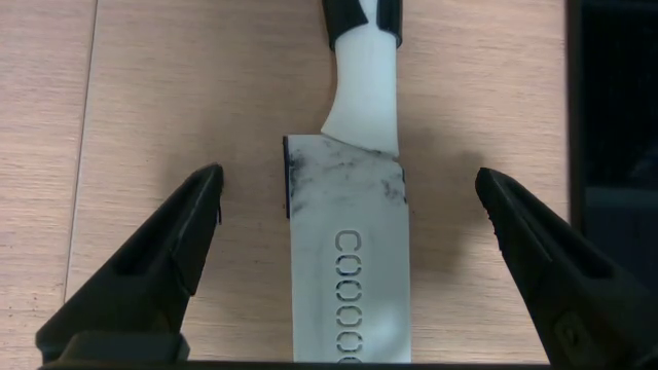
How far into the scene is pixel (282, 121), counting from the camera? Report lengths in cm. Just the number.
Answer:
15.4
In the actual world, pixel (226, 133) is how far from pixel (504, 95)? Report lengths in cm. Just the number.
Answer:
13.1
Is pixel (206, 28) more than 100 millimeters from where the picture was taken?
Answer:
yes
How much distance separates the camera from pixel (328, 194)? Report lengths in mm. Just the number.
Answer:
129
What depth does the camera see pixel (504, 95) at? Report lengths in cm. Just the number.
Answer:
15.8
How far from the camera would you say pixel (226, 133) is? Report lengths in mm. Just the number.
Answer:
153
